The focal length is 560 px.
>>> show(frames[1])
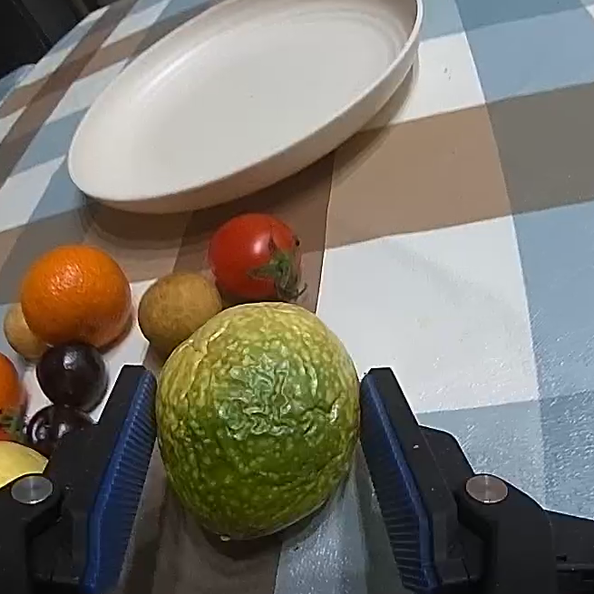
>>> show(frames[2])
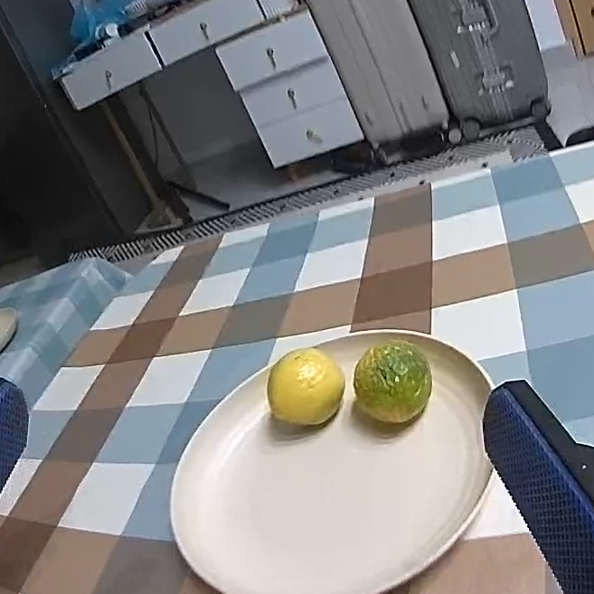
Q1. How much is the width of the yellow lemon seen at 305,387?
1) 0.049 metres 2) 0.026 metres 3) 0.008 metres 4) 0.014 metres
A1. 1

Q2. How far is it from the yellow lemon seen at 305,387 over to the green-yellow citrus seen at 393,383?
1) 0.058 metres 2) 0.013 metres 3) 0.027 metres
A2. 1

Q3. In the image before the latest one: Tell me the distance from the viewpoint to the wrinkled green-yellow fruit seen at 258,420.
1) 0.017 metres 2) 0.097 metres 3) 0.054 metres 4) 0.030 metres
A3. 2

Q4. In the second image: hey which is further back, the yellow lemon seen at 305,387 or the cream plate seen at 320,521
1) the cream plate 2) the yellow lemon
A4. 2

